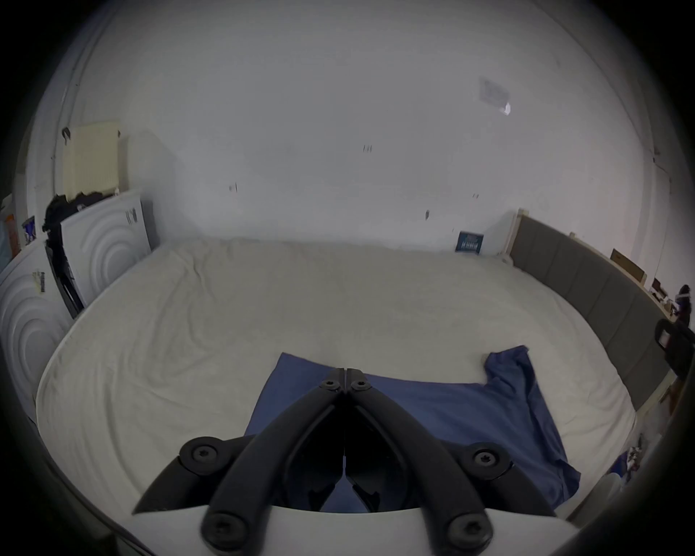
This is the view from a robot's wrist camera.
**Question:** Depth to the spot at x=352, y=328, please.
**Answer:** 469 millimeters

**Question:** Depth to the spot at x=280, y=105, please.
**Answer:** 686 millimeters

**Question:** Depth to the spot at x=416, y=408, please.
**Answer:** 300 millimeters

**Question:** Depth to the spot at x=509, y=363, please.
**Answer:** 346 millimeters

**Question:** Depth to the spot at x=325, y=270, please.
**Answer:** 708 millimeters

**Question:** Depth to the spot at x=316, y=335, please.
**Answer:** 440 millimeters

